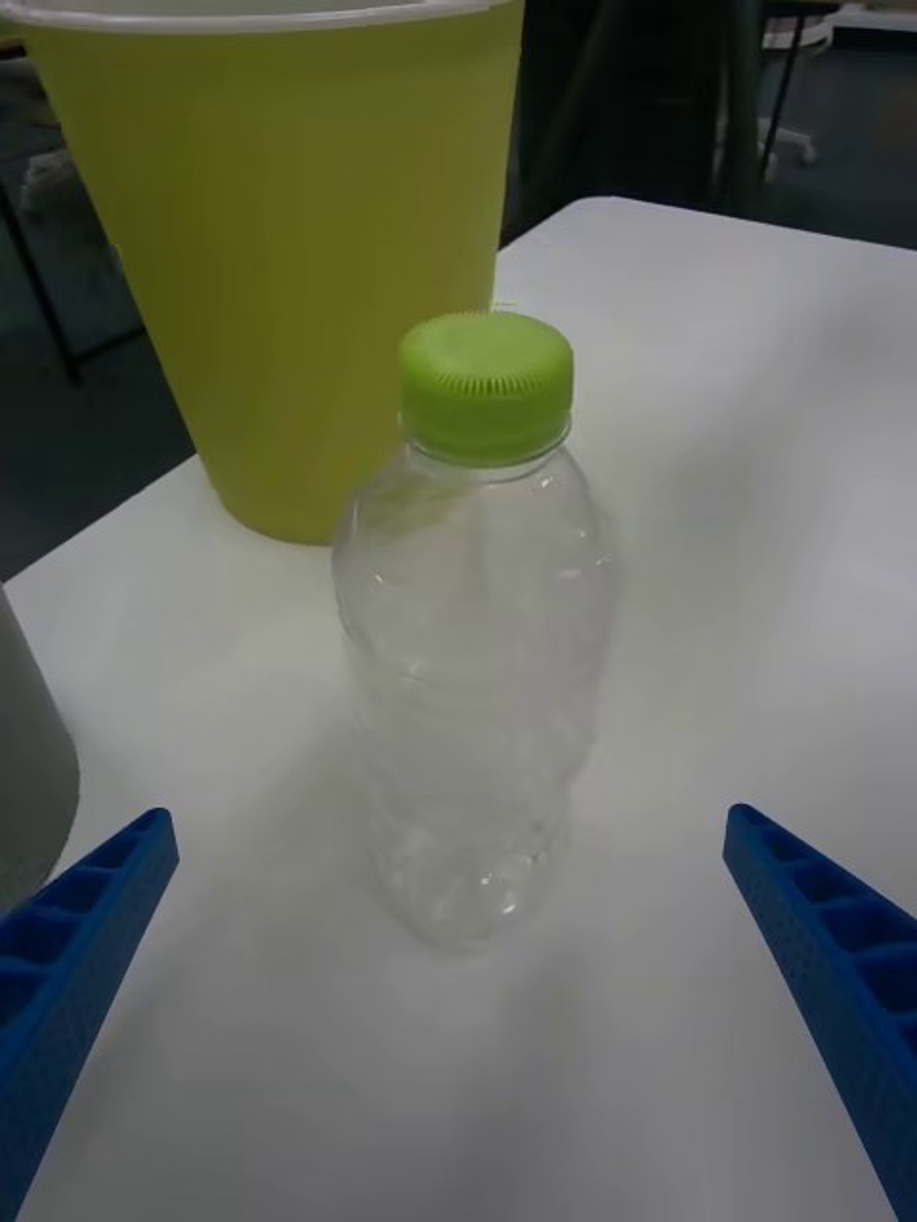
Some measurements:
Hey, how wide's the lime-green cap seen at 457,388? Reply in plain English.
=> The lime-green cap seen at 457,388: about 2.9 centimeters.
